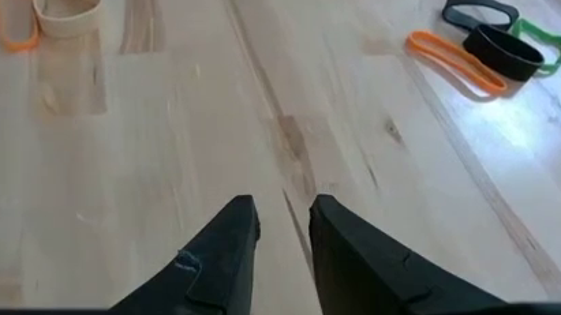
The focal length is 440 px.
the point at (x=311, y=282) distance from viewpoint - 8.5 in
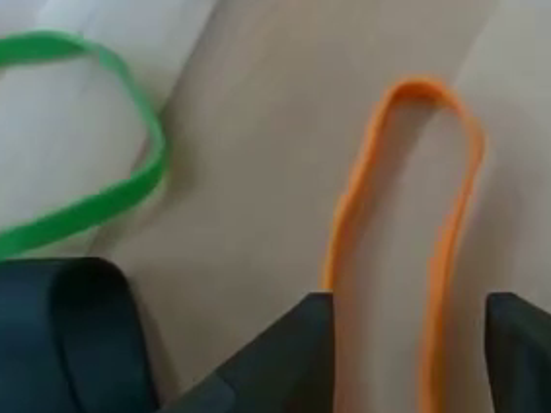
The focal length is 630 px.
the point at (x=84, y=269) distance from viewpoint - 4.9 in
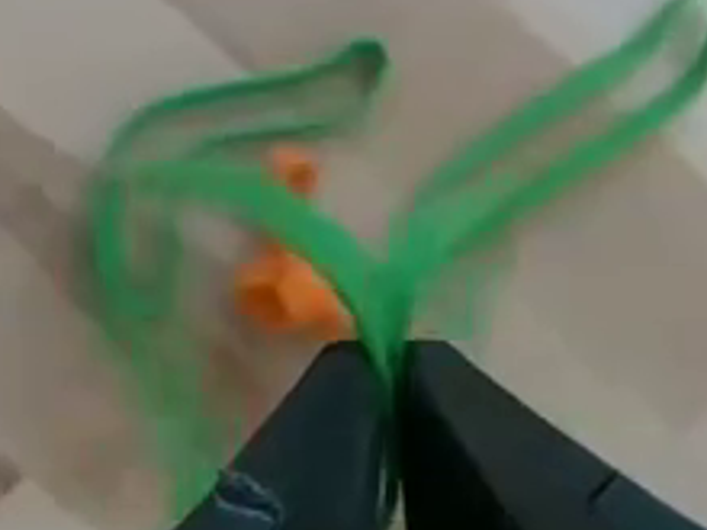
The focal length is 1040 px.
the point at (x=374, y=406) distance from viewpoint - 3.5 in
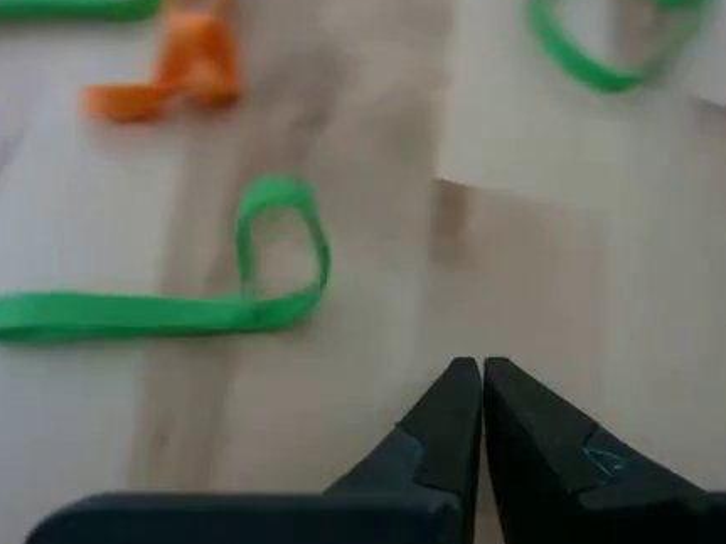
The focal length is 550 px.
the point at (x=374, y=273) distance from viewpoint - 4.7 in
